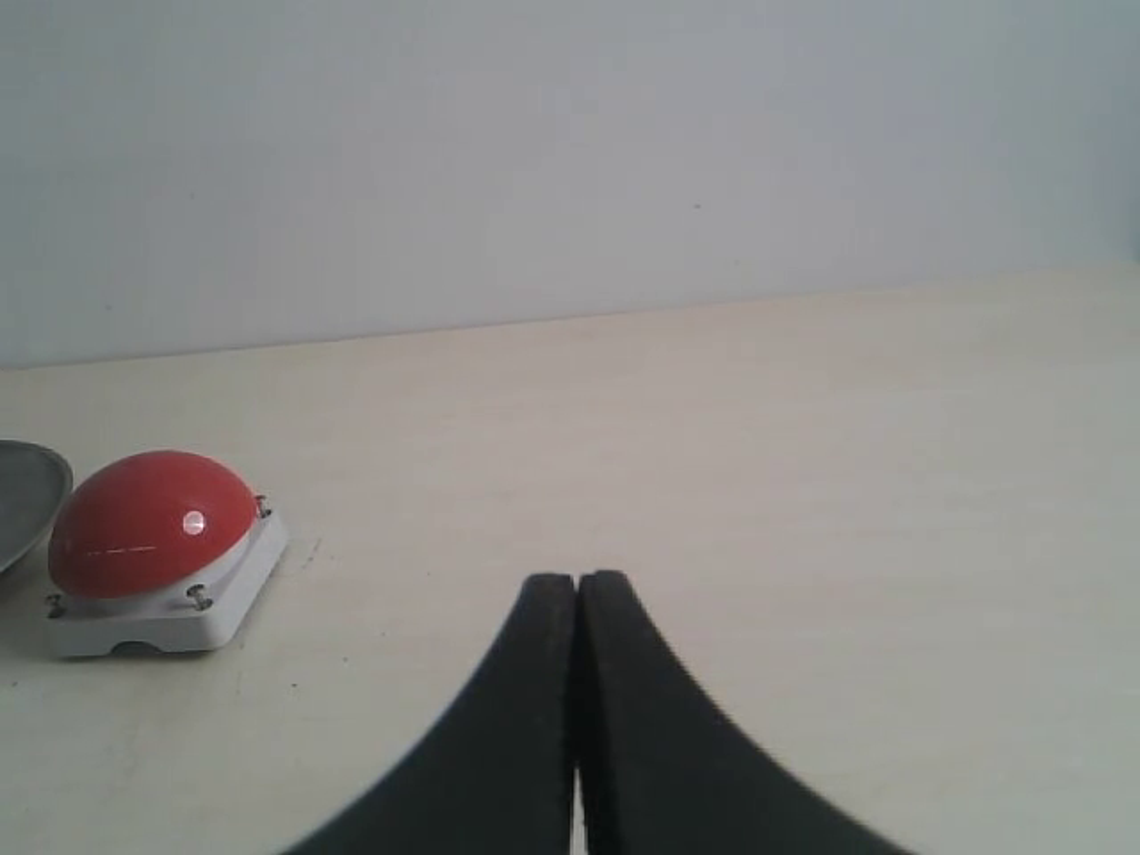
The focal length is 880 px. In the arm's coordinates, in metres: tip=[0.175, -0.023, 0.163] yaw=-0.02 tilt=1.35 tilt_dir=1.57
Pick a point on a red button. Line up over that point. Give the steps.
Red button: pixel (155, 515)
Where the gripper would land: below the picture
Offset right in the picture ≈ -0.193 m
Offset up in the picture ≈ 0.216 m
Picture right, in the arm's axes = (cos(yaw), sin(yaw)) = (cos(-0.02), sin(-0.02)) = (1.000, -0.020)
Picture up, in the arm's axes = (-sin(yaw), cos(yaw)) = (0.020, 1.000)
Move = offset right · picture right + offset up · picture up = -0.193 · (1.000, -0.020) + 0.216 · (0.020, 1.000) = (-0.189, 0.220) m
New position = tip + move = (0.175, -0.023) + (-0.189, 0.220) = (-0.014, 0.197) m
Length of the move = √((-0.189)² + 0.220²) = 0.290 m
Lined up to begin with (within 0.02 m)? 0.290 ≥ 0.02, so no
